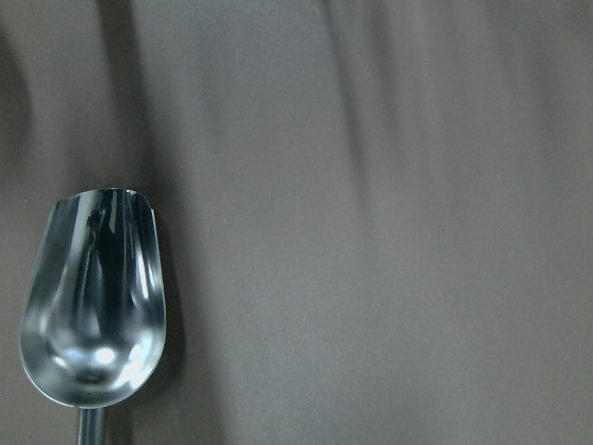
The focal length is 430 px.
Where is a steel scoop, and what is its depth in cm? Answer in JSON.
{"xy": [93, 307], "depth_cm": 29.5}
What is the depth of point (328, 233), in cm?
32.8
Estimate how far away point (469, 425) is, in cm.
34.5
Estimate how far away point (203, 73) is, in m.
0.314
